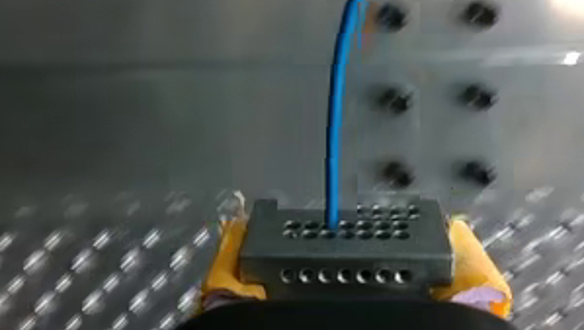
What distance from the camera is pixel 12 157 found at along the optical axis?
9.13 inches

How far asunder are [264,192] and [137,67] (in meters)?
0.07

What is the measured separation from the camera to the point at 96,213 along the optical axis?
0.779ft

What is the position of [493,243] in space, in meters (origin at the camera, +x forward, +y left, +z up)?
(0.226, -0.079, -0.031)

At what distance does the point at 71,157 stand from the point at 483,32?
0.16 m

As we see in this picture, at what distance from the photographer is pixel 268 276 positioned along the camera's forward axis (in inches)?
4.43

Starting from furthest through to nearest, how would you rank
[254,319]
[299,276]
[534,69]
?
[534,69] → [299,276] → [254,319]

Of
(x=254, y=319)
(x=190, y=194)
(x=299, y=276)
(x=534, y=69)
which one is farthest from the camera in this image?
(x=190, y=194)

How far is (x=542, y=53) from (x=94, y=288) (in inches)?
7.73

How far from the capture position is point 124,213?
0.24 m

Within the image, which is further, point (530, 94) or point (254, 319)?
point (530, 94)

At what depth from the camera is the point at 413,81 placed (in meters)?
0.21

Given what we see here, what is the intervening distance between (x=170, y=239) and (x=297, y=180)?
0.187 ft

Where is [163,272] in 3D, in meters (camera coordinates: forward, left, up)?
(0.244, 0.052, -0.044)

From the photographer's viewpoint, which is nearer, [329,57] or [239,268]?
[239,268]

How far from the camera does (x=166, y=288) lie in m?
0.25

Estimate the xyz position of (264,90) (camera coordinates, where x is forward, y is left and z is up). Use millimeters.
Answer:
(214, 10, 27)

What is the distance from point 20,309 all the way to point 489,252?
0.638ft

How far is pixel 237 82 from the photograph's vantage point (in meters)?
0.21

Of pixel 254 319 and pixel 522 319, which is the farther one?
pixel 522 319

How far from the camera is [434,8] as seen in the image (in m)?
0.20

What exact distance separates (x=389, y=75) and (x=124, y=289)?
13.9cm

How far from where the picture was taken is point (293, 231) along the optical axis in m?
0.12
